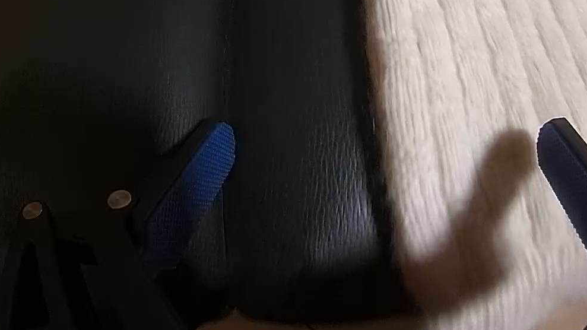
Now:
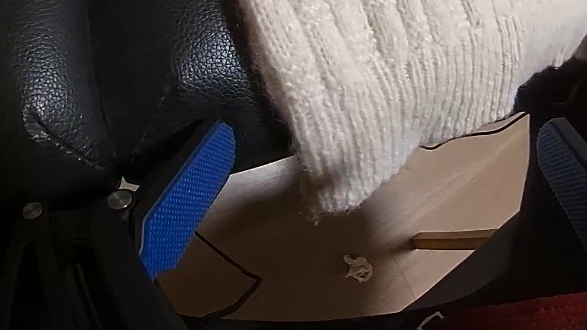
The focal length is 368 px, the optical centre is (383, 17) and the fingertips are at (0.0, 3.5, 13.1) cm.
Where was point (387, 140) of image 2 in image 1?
[521, 312]
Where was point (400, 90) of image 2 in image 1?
[547, 275]
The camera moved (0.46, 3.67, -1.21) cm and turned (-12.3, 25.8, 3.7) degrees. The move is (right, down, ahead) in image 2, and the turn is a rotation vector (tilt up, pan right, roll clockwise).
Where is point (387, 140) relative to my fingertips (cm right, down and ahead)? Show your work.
Same point in image 1: (521, 312)
Lens distortion: too large to triangulate
Depth by eye ≈ 13.6 cm
Right of the camera ≈ 0.1 cm
Down from the camera ≈ 4.7 cm
Offset = (right, down, depth) - fingertips = (0.1, 4.7, 13.6) - (0.0, 3.5, 13.1) = (0.1, 1.2, 0.5) cm
Is that point where the fingertips would close? maybe
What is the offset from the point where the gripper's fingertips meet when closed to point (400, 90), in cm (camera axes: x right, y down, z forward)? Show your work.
Same point in image 1: (547, 275)
Lens distortion: too large to triangulate
Depth by eye ≈ 13.7 cm
Right of the camera = (x - centre x) * depth / focal length = (400 - 383) * 13.7 / 368 = 0.6 cm
Down from the camera = (y - centre y) * depth / focal length = (90 - 17) * 13.7 / 368 = 2.7 cm
Offset = (right, down, depth) - fingertips = (0.6, 2.7, 13.7) - (0.0, 3.5, 13.1) = (0.6, -0.8, 0.6) cm
Is that point where the fingertips would close? maybe
